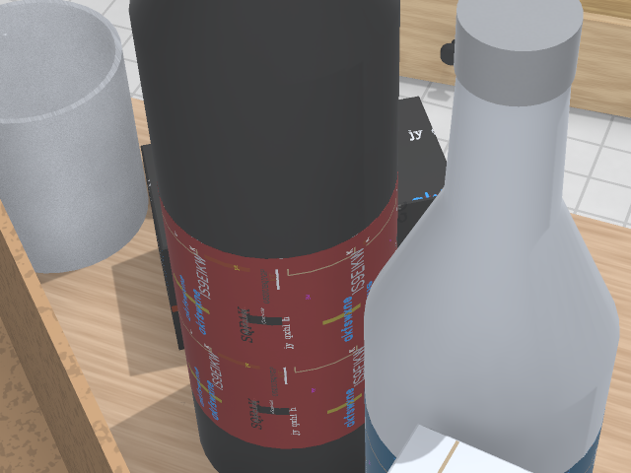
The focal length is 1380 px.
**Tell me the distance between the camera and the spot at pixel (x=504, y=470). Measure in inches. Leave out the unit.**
14.7

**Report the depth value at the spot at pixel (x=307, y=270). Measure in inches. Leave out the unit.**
18.9

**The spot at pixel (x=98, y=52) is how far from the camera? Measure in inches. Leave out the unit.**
26.6

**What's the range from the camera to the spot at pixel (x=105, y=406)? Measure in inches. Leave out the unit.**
24.6

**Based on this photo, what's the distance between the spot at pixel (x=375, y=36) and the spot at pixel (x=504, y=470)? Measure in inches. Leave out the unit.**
5.5

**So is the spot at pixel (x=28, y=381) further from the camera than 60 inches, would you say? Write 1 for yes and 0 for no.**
0

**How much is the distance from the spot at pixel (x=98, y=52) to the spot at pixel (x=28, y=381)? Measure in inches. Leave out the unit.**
6.5

